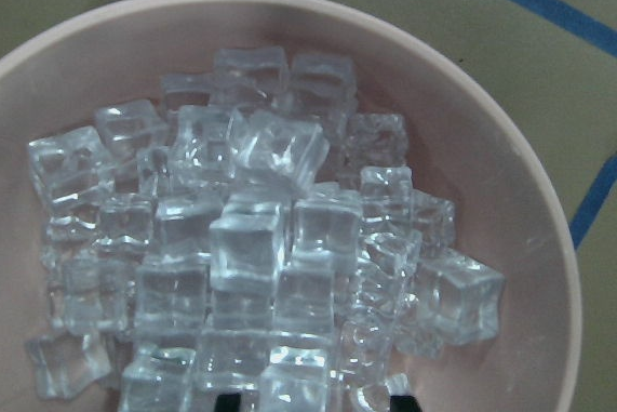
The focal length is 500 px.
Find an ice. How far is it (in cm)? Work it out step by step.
Location: (68, 362)
Edges: (34, 372), (105, 354)
Size in pixels = sqrt((105 - 34)**2 + (372 - 354)**2) = 73 px
Physical size ~ 2.7 cm
Depth = focal length * physical size / size in pixels = 500 * 2.7 / 73 = 18.5 cm
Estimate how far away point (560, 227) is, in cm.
13.8
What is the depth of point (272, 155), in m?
0.167
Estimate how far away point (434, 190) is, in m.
0.187
